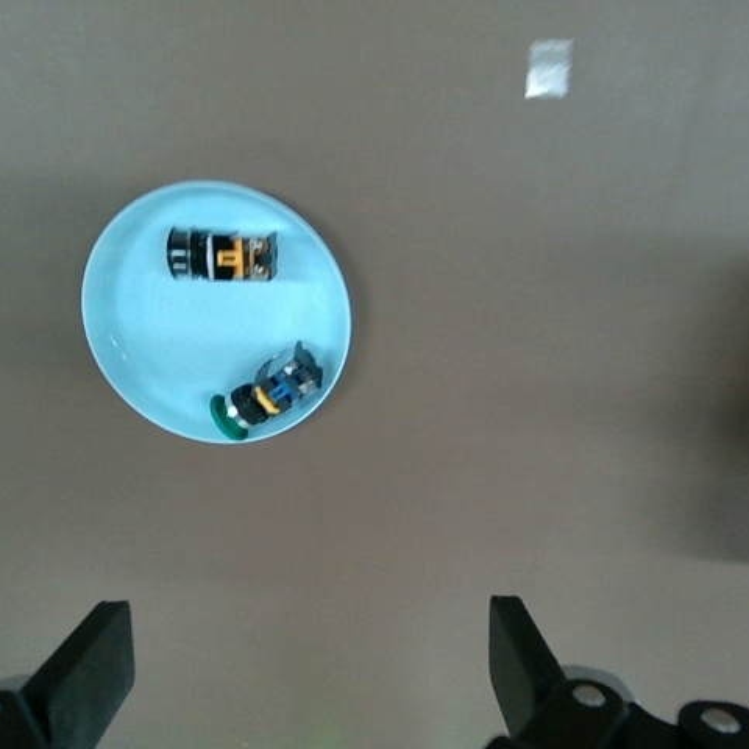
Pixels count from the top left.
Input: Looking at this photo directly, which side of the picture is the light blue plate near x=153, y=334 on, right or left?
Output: left
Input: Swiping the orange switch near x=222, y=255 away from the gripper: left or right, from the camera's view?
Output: left
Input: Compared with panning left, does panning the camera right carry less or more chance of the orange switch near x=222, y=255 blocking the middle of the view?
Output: less
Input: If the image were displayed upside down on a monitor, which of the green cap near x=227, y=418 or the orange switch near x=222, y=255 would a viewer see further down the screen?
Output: the orange switch
